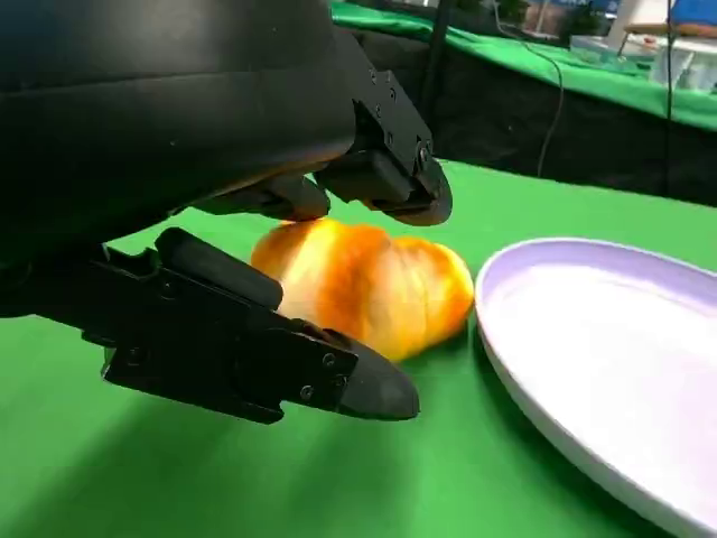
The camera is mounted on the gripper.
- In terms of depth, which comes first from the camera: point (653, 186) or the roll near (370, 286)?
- the roll near (370, 286)
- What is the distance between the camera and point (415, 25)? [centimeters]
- approximately 77.0 cm
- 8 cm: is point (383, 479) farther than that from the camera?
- yes
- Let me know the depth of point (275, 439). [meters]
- approximately 0.150 m
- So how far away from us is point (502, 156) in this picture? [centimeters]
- approximately 80.8 cm
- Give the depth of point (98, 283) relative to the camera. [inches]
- approximately 3.0 in
